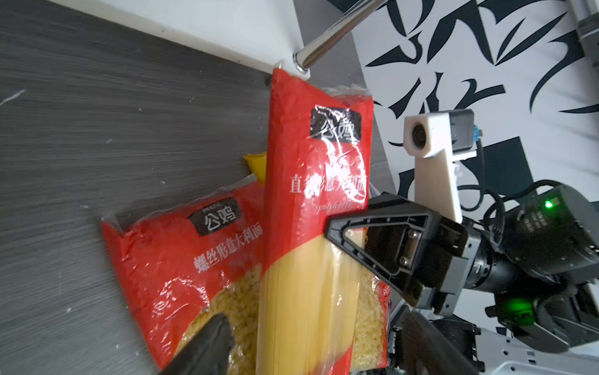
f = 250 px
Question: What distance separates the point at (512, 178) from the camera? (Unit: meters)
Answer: 0.577 m.

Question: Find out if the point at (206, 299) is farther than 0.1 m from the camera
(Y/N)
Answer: Y.

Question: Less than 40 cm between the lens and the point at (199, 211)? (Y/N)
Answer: Y.

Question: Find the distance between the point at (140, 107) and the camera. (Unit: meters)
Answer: 0.255 m.

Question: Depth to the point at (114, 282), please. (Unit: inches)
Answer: 8.3 in.

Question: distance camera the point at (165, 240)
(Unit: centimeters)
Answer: 20.9 cm.

